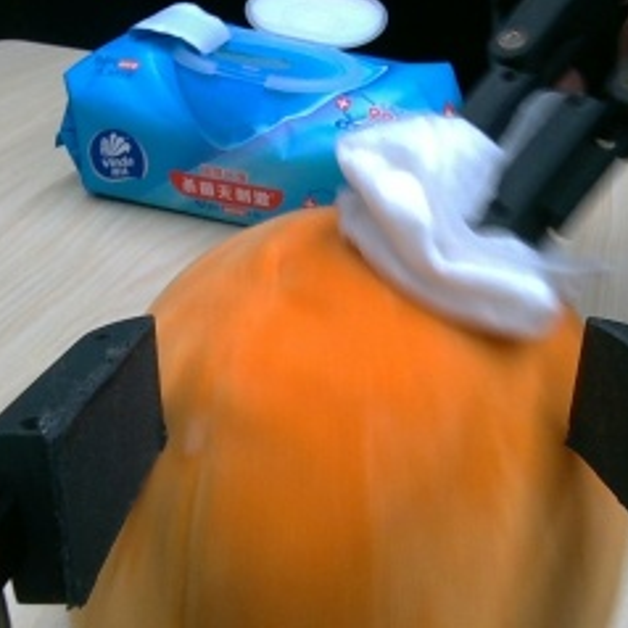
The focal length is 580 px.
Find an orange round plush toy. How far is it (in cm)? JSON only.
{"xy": [373, 494], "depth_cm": 9.3}
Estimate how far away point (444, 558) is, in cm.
9.3
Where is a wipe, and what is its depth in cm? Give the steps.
Location: (423, 167)
Endpoints: (442, 117), (484, 329)
Apparent span = √((484 - 442)² + (329 - 117)²) = 216 px
Physical span ≈ 4.0 cm
Distance from the camera = focal length × physical span / apparent span = 580 × 4.0 / 216 = 10.7 cm
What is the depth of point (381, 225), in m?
0.106
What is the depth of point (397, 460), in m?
0.095
